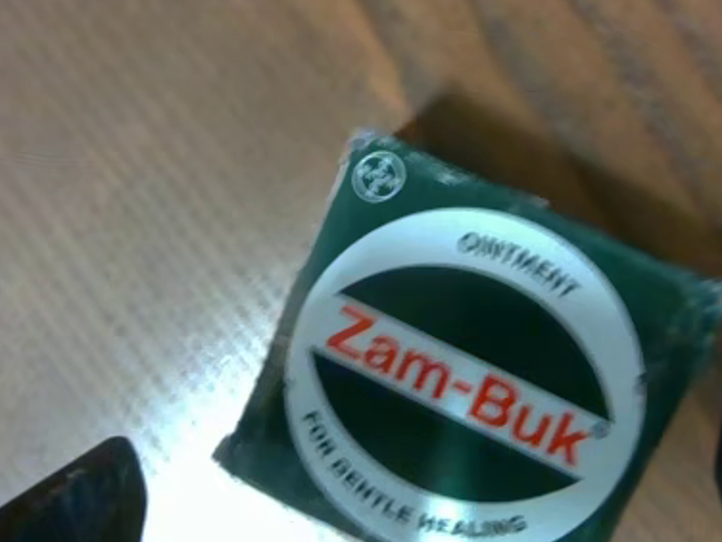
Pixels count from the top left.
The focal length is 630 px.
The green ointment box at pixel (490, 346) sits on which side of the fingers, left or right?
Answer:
right
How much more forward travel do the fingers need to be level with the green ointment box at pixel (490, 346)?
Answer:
0.9 centimeters
